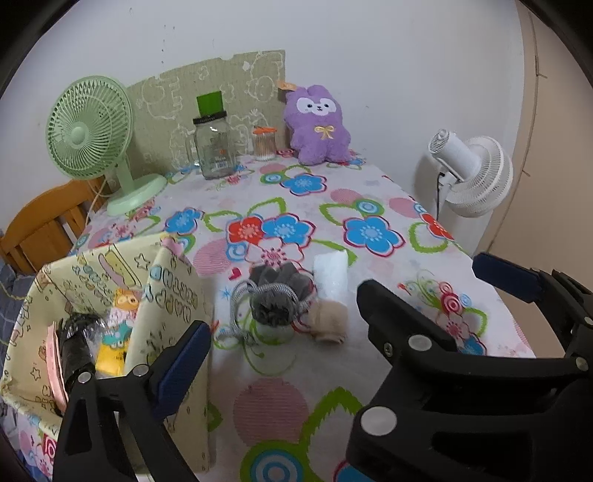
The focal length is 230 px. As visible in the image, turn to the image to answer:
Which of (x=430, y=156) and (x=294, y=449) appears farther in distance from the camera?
(x=430, y=156)

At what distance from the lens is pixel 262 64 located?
15.53 inches

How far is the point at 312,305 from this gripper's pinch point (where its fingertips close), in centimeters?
6.9

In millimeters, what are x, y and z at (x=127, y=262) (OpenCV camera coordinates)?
(-136, 2, 143)

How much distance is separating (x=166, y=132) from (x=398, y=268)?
60.4 cm

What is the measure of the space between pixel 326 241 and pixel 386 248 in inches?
2.91

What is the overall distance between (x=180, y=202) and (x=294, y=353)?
34.8cm

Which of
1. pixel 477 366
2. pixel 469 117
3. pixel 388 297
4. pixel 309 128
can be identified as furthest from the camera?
pixel 469 117

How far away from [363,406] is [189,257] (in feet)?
0.829

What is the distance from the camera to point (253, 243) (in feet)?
0.920

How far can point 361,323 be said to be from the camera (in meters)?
0.194

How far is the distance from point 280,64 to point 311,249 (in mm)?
484

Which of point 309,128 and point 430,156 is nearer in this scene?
point 309,128

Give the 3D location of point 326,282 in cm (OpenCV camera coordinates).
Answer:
(2.6, 2.1, 21.0)

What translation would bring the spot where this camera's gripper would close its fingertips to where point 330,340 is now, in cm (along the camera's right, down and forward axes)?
(2.6, 3.1, 4.4)

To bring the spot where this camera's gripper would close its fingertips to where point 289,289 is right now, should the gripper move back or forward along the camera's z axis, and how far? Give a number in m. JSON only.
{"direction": "forward", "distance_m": 0.052}

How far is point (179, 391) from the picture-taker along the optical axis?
72 millimetres

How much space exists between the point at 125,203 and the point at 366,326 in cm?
51.3

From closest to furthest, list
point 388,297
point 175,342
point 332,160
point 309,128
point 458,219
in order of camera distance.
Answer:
point 388,297 < point 175,342 < point 309,128 < point 332,160 < point 458,219

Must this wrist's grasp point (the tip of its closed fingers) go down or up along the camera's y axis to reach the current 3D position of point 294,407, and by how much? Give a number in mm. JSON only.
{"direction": "down", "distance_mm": 75}

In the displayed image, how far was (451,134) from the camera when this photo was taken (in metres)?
0.448

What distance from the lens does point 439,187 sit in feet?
1.851

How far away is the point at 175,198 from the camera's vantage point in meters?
0.395

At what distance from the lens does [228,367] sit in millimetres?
168

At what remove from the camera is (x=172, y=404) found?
65 mm

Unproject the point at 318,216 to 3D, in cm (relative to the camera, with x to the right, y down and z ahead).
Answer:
(2.7, -5.9, 31.5)
